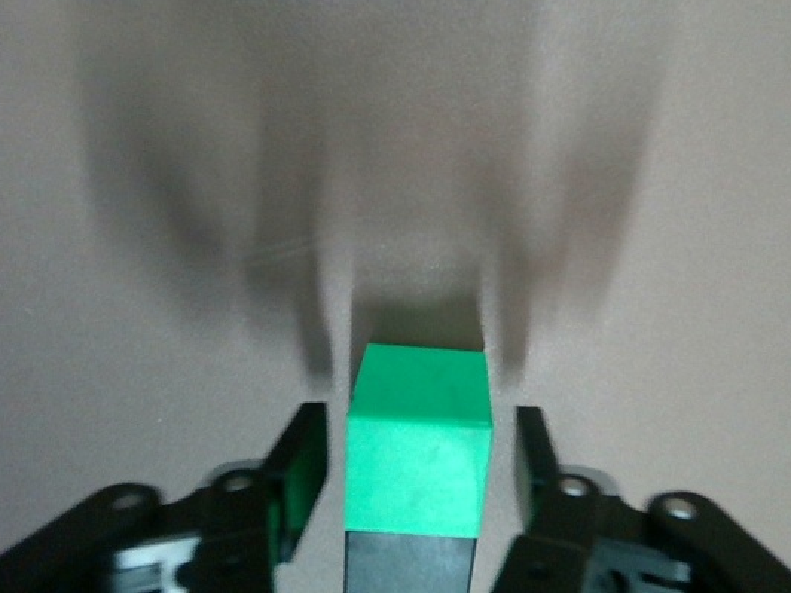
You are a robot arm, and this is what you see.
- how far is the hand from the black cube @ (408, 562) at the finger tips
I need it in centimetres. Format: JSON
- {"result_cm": 2.7}
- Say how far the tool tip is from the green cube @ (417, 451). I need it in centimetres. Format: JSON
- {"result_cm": 3.5}
